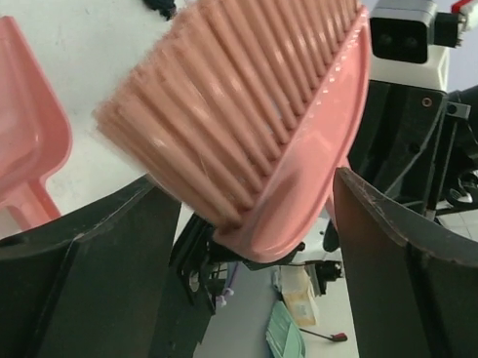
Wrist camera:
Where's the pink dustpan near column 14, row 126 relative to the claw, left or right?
left
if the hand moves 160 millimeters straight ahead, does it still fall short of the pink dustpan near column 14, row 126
no
